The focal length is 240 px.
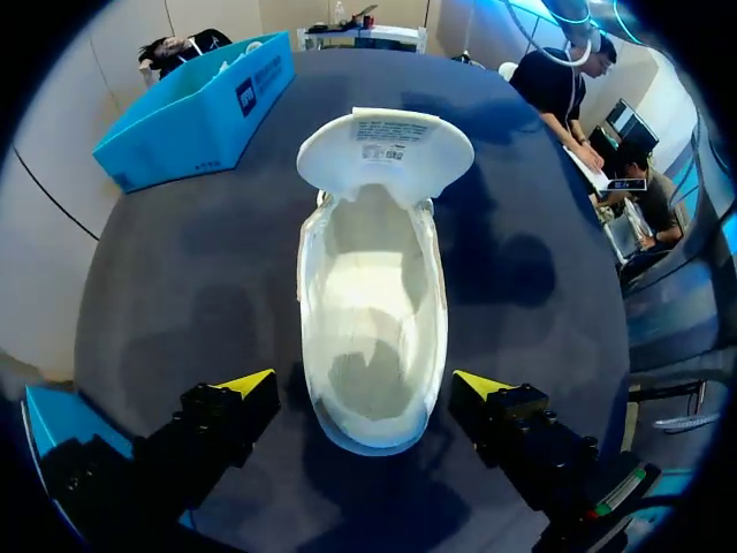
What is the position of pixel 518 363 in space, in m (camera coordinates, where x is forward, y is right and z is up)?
(0.209, 0.161, -0.085)

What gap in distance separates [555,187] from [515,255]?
21.3 cm

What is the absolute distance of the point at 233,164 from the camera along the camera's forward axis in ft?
0.934

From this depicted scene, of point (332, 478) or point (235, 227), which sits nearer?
point (332, 478)

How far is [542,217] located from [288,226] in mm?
348

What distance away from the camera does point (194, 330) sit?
8.32 inches

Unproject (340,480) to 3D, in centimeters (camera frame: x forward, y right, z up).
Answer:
(16.8, -2.3, -18.3)

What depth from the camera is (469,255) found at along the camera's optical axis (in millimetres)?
251

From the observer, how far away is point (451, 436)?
0.609 ft

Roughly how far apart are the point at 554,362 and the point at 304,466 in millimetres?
287

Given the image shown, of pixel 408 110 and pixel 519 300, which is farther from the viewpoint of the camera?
pixel 408 110

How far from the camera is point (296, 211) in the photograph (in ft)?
0.865

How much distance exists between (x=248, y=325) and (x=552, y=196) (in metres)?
0.470

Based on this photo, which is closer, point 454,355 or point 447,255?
point 454,355

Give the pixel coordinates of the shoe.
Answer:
(371, 289)

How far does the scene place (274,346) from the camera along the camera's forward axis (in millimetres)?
211

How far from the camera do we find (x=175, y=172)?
0.272 meters

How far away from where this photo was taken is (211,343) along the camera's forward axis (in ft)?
0.682
